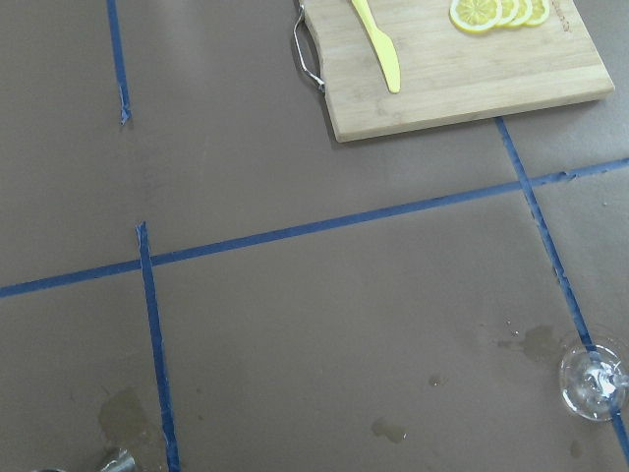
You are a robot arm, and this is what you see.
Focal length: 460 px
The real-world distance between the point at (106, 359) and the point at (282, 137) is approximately 27.6 cm.
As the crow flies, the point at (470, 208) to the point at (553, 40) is 24.0 cm.
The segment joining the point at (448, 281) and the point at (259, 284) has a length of 18.6 cm.
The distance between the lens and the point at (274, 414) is 40.5 cm.
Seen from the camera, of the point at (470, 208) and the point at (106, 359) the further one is the point at (470, 208).
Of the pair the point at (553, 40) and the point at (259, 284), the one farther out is the point at (553, 40).
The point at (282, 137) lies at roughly 48.8 cm from the camera.
